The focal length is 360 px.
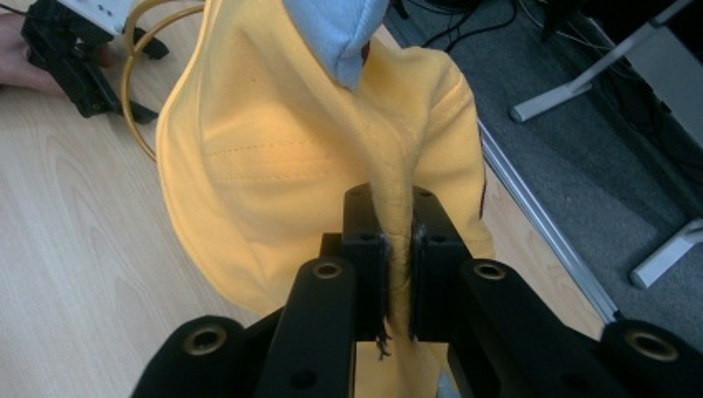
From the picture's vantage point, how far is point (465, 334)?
0.075 meters

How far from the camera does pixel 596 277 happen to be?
4.135 ft

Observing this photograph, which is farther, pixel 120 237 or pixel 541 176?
pixel 541 176

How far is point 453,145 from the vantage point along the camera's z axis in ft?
0.484

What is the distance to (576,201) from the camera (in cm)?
136.3

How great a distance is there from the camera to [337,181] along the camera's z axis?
0.128 metres

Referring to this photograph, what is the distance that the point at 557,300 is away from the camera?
0.476m

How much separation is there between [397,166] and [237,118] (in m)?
0.077

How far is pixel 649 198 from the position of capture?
147.3cm

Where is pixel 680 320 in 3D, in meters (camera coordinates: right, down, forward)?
(1.179, 0.438, 1.283)

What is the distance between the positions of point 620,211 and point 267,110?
5.506 feet

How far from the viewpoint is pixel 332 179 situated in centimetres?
12.8

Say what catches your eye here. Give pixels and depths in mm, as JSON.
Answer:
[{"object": "yellow hat", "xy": [274, 166], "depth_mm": 131}]

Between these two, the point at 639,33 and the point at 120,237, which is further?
the point at 639,33

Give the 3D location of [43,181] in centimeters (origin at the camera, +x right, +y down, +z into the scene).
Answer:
(-31.5, -1.7, 36.7)

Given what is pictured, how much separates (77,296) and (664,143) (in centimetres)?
215.0

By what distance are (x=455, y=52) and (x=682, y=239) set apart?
1.133 meters

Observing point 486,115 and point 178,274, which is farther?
point 486,115
